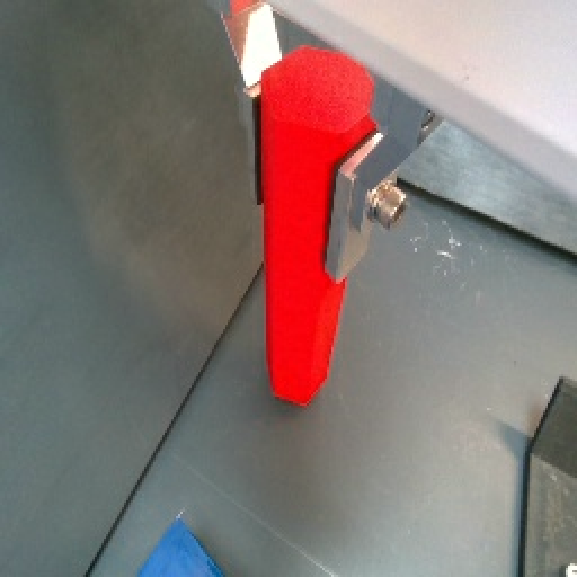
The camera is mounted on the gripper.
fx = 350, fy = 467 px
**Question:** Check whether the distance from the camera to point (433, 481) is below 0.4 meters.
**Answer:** yep

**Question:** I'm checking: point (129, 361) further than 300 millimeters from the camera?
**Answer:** nope

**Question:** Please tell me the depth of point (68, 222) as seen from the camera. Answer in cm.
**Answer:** Around 19.0 centimeters.

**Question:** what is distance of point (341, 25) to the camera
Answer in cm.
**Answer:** About 7.2 centimeters from the camera.

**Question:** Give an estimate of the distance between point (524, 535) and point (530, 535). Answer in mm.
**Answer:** I get 3 millimeters.

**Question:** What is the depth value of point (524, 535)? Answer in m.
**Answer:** Its depth is about 0.201 meters.

